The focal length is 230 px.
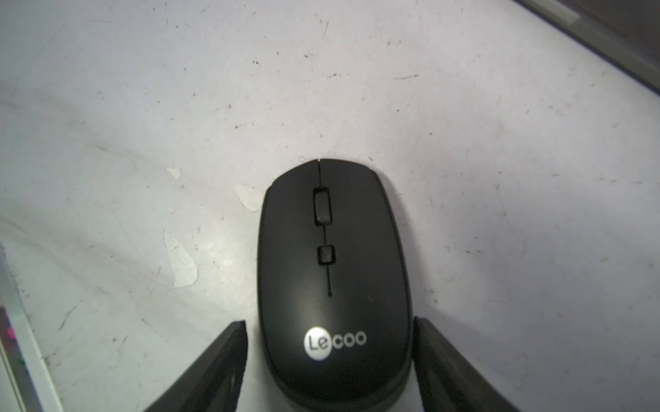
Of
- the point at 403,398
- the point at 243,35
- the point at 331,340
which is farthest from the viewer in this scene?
the point at 243,35

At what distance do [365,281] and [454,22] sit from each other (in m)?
0.143

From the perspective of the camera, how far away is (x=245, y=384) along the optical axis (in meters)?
0.104

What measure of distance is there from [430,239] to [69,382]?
0.605 ft

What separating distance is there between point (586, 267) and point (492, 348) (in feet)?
0.176

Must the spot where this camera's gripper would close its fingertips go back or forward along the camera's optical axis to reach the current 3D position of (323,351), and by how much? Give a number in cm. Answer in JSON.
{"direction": "back", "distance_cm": 1.9}

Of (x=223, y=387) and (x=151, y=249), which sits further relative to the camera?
(x=151, y=249)

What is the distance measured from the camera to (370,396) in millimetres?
75

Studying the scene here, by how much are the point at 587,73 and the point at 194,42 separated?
0.726ft

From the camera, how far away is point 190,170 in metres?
0.128

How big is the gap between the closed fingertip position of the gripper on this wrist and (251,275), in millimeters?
45

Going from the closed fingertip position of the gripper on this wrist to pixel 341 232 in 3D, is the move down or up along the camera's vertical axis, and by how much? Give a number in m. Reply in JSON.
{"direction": "up", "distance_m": 0.039}

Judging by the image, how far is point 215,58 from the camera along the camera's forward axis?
141 mm

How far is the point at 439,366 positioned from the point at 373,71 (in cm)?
13.0

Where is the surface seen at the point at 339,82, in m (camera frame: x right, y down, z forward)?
(0.008, -0.062, 0.130)

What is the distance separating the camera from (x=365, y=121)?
0.407ft

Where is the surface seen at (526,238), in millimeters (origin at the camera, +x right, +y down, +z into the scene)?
(92, 16, 106)

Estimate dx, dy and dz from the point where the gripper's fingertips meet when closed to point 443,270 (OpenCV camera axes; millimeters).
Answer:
(53, -21, 11)

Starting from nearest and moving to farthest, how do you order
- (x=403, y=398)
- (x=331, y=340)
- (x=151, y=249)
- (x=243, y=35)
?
1. (x=331, y=340)
2. (x=403, y=398)
3. (x=151, y=249)
4. (x=243, y=35)

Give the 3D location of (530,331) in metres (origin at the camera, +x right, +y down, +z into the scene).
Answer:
(0.087, 0.052, 0.098)

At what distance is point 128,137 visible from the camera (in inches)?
5.34

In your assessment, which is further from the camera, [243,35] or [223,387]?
[243,35]

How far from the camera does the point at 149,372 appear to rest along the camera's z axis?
4.28 inches

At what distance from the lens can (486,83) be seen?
0.122 meters

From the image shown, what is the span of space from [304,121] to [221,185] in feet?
0.182

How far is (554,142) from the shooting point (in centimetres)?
11.3

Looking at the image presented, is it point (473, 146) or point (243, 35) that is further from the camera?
point (243, 35)
